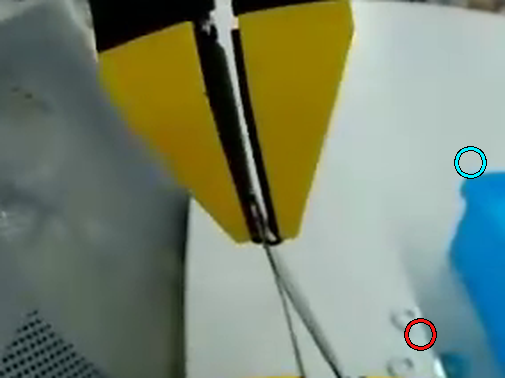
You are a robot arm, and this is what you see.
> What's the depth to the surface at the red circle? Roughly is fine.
17 centimeters
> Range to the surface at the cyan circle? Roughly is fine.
26 centimeters
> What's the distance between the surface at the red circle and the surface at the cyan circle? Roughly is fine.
16 centimeters
